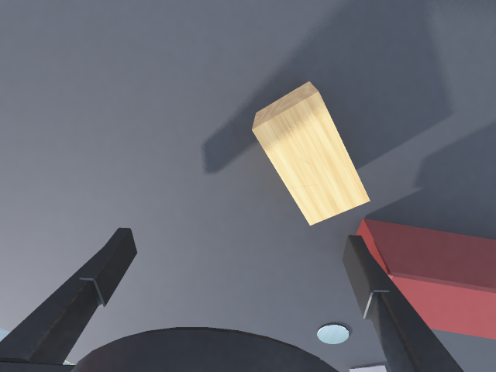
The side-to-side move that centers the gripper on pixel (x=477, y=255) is 12.0 cm right.
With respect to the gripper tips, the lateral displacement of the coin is 6.7 cm right.
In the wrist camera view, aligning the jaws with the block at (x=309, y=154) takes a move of 2.9 cm right and 4.7 cm up.
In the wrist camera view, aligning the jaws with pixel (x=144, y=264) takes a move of 6.8 cm left and 4.8 cm down.
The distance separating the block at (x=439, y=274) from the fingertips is 9.0 cm.
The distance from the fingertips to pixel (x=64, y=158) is 10.8 cm.
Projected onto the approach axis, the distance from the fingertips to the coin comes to 2.5 cm.
